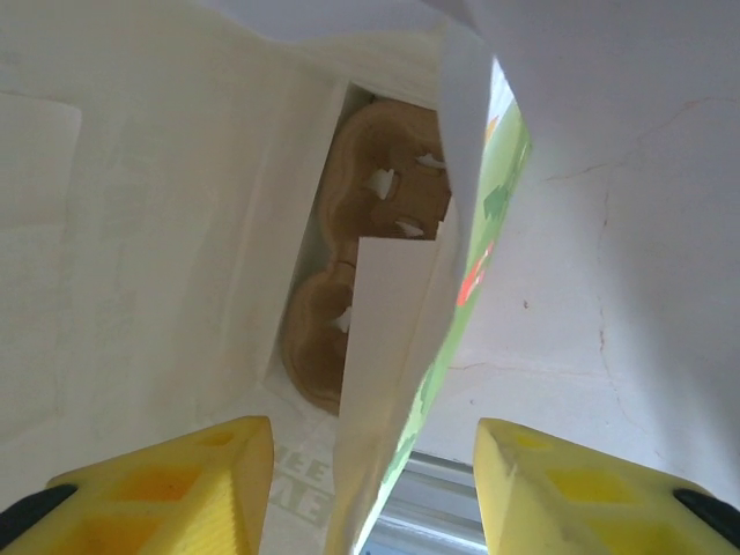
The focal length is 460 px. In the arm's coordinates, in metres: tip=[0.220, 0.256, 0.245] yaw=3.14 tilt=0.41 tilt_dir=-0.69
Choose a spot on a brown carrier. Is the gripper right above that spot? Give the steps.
Brown carrier: pixel (370, 197)
Where the gripper would land: (482, 259)
Offset right in the picture: about -0.077 m
Offset up in the picture: about 0.041 m
Picture right, in the arm's axes = (cos(yaw), sin(yaw)) = (cos(3.14), sin(3.14)) = (-1.000, 0.002)
Picture up, in the arm's axes = (-sin(yaw), cos(yaw)) = (-0.002, -1.000)
Move = offset right * picture right + offset up * picture up = -0.077 * (-1.000, 0.002) + 0.041 * (-0.002, -1.000) = (0.077, -0.041) m
Goal = tip + move = (0.220, 0.256) + (0.077, -0.041) = (0.297, 0.215) m
Distance to move = sqrt(0.077^2 + (-0.041)^2) = 0.087 m
Lined up (within 0.02 m)? 0.087 >= 0.02, so no
